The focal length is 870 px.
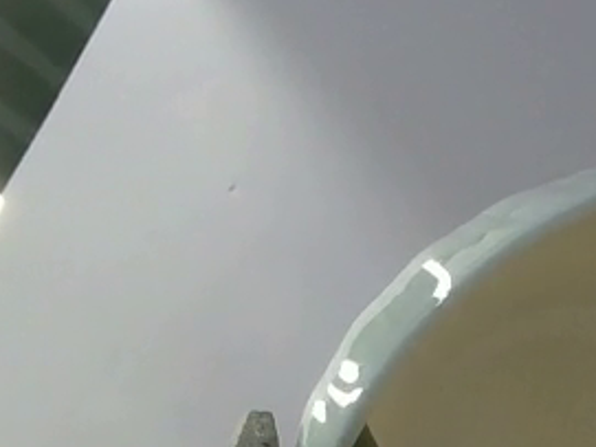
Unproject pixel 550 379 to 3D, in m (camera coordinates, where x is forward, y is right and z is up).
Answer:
(0.171, 0.051, -0.031)

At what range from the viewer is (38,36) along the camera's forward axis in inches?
84.88

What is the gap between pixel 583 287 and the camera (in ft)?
0.538

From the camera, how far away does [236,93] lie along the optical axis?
0.721 m

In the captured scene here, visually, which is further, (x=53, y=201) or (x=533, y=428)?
(x=53, y=201)

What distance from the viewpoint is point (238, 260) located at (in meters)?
0.664

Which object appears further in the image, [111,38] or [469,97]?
[111,38]

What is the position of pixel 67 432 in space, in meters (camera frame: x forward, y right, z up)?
(0.675, -0.184, -0.166)

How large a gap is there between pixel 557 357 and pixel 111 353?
1.831 feet

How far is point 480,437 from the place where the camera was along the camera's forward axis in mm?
164

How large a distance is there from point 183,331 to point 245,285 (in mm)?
61

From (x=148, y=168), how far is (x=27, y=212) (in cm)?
13.0

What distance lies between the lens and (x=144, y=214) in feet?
2.367

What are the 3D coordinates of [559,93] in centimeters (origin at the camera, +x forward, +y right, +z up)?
(59.7, 17.7, 8.6)

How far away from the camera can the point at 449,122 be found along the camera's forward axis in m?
0.625

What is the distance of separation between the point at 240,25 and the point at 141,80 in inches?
4.00

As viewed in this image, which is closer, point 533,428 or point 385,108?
point 533,428

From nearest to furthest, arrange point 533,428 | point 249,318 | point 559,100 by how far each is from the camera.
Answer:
point 533,428 → point 559,100 → point 249,318

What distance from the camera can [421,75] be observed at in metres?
0.648

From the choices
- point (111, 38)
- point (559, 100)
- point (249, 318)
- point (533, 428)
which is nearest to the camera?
point (533, 428)

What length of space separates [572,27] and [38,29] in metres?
1.774

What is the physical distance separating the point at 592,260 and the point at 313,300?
469 mm

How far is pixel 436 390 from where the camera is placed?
155 mm
